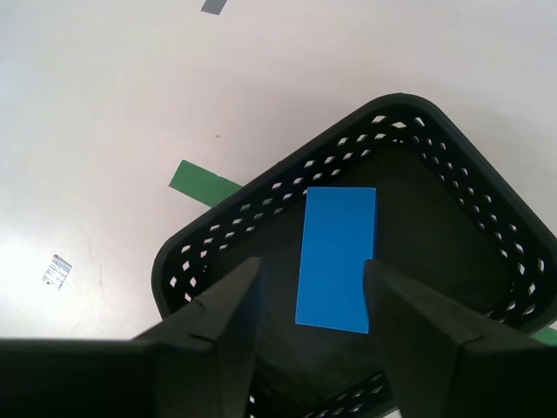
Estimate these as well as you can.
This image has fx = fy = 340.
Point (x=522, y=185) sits 20.4 cm from the camera.
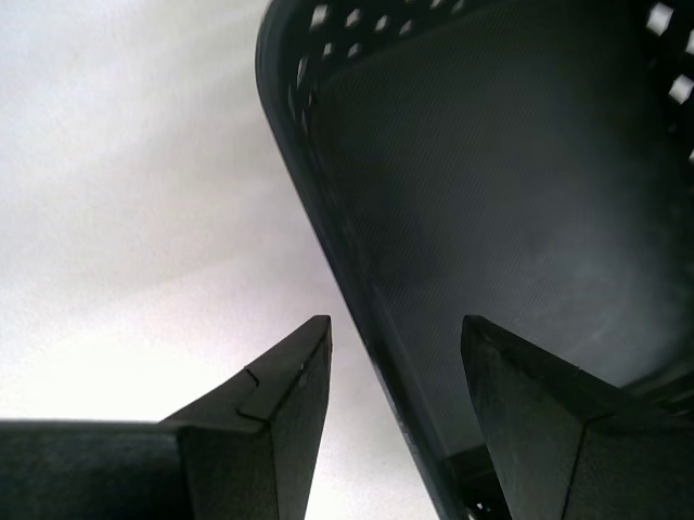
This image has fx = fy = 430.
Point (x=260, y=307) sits 15.7 cm from the camera.
